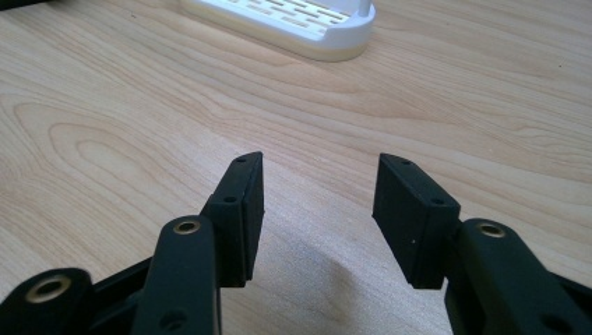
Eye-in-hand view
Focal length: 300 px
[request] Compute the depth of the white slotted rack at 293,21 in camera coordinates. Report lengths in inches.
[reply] 9 in
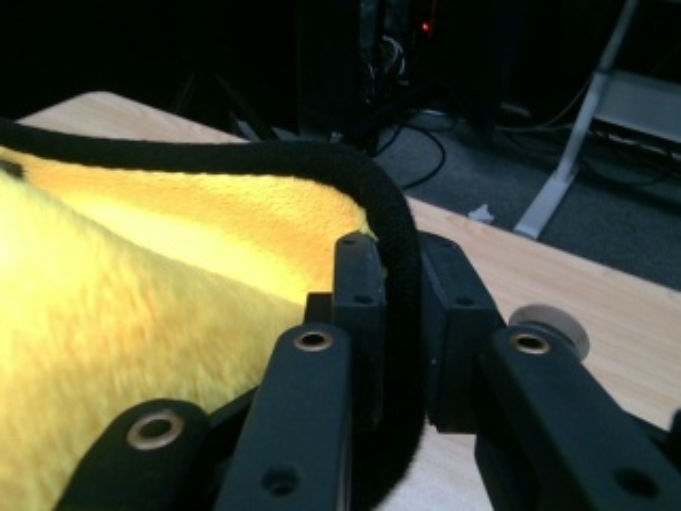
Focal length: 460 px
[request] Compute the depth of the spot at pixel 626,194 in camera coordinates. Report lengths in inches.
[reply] 57 in
